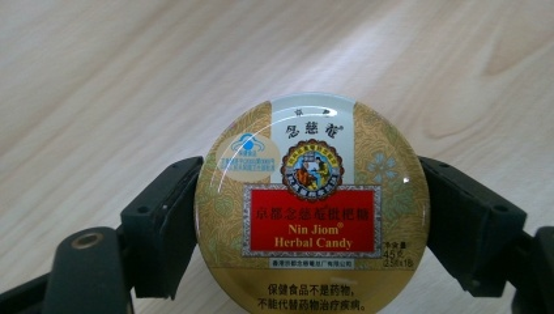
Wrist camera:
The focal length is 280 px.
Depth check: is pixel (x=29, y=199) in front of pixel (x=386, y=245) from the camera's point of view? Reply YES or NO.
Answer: NO
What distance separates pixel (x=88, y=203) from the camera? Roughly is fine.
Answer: 132 mm
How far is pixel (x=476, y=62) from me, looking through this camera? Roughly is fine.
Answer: 138 mm
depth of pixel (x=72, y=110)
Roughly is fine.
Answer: 137 mm
